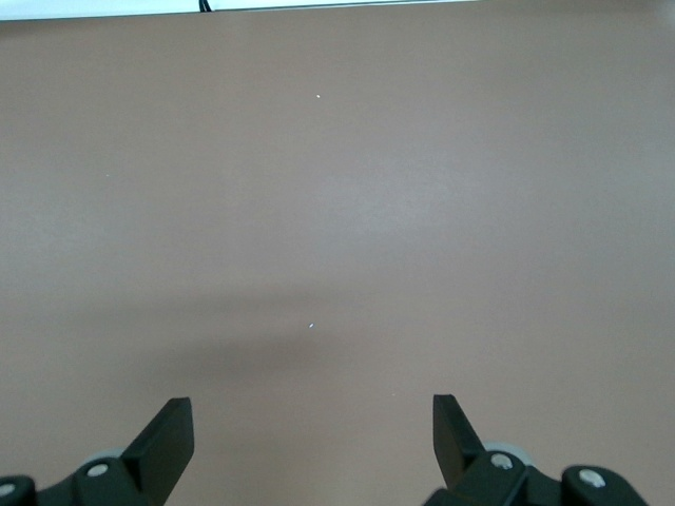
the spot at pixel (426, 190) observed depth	0.62 m.
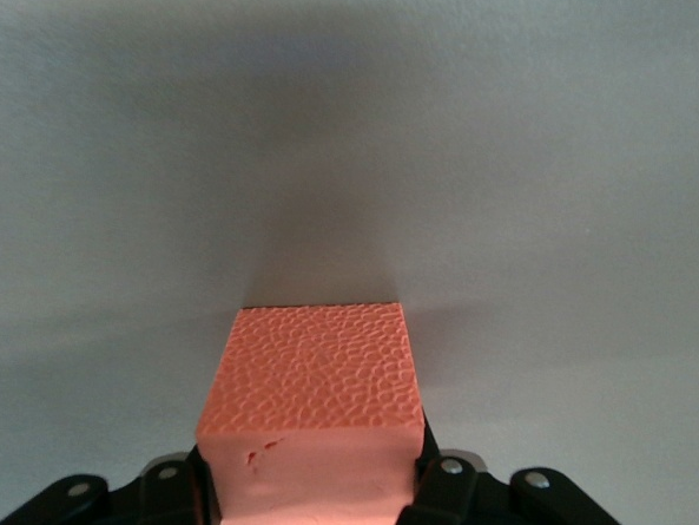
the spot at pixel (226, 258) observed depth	0.16 m.
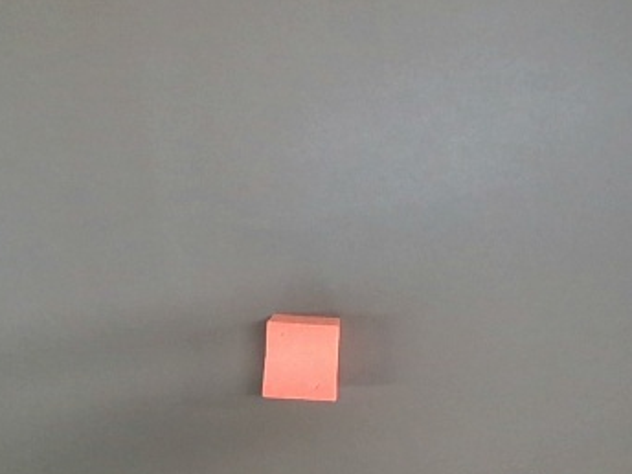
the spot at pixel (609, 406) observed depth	0.63 m.
